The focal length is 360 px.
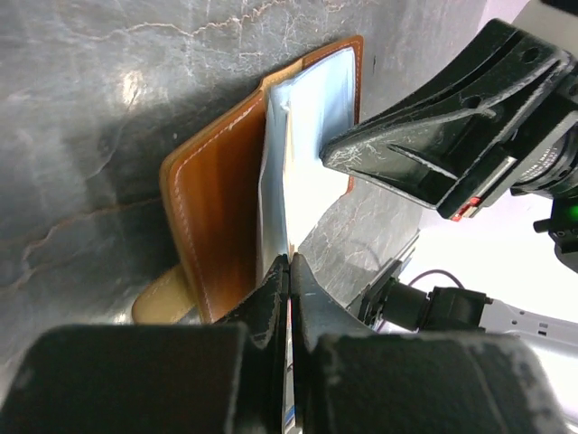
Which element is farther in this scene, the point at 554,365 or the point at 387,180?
the point at 554,365

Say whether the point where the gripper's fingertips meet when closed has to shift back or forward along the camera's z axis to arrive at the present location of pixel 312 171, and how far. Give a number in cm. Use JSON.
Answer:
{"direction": "forward", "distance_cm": 4.4}

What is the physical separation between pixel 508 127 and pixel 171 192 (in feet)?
0.572

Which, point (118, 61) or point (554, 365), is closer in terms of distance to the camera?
point (118, 61)

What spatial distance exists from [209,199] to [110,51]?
0.055m

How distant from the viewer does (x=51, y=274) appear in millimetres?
92

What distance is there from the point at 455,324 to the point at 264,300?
44.5 cm

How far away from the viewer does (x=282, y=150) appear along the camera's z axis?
0.156m

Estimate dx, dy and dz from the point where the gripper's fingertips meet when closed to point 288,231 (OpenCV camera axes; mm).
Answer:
(-1, -13, 18)

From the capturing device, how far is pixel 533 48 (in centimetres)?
17.2

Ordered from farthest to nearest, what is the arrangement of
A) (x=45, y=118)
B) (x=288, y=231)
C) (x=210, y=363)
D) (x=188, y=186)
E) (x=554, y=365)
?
(x=554, y=365) → (x=288, y=231) → (x=188, y=186) → (x=45, y=118) → (x=210, y=363)

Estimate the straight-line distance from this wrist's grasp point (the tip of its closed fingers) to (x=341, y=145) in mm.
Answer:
76

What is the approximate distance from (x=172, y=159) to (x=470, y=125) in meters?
0.168

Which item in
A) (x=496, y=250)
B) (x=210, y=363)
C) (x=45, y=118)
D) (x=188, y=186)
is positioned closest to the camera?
(x=210, y=363)

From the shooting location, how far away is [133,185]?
0.106 m

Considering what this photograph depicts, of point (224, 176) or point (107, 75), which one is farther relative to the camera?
point (224, 176)

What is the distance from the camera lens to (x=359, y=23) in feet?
0.681

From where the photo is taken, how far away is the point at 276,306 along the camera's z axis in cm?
9.0

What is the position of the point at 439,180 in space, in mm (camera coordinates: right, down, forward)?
(89, -23, 216)

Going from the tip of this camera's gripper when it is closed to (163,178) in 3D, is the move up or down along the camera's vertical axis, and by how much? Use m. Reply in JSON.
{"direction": "up", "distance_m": 0.032}

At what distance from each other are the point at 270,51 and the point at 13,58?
0.304 ft

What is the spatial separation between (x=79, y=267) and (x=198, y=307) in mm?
52

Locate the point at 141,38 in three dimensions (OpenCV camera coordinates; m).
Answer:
(-0.041, -0.048, 0.094)

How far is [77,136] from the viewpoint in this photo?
0.087 meters

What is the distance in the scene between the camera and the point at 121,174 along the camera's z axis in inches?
3.99

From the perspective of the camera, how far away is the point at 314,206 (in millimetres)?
212

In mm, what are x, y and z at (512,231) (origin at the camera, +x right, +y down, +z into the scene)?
(444, 26, 714)
